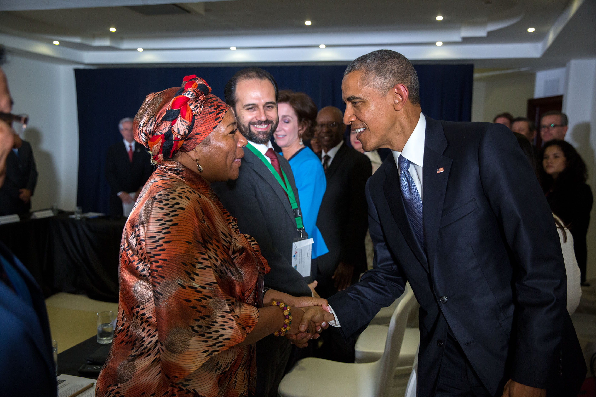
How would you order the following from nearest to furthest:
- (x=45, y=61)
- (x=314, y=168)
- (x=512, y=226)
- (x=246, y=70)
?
(x=512, y=226) < (x=246, y=70) < (x=314, y=168) < (x=45, y=61)

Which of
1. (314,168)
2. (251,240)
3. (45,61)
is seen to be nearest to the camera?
(251,240)

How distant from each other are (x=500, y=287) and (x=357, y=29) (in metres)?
5.45

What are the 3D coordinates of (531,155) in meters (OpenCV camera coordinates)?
(1.02, -0.19, 1.77)

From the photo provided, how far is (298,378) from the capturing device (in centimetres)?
212

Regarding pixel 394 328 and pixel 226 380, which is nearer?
pixel 226 380

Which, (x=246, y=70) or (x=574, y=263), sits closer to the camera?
(x=574, y=263)

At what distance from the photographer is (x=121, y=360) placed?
1149mm

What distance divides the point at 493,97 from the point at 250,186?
28.7 ft

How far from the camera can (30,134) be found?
7.54m

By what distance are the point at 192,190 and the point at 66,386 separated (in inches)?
34.0

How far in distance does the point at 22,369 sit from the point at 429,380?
4.07 feet

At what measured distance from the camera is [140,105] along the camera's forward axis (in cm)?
817

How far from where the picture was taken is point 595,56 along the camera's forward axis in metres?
6.20

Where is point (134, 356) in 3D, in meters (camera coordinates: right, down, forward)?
(-0.46, 0.44, 1.13)

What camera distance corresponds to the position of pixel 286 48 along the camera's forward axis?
6.80 meters

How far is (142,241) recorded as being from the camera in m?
1.06

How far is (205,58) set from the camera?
704 cm

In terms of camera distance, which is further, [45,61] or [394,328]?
[45,61]

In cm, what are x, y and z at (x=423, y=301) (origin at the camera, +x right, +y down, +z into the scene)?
(45, 37, 146)

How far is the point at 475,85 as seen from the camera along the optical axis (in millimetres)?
9203

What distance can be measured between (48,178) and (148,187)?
8114 millimetres

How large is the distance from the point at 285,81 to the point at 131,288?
6445mm
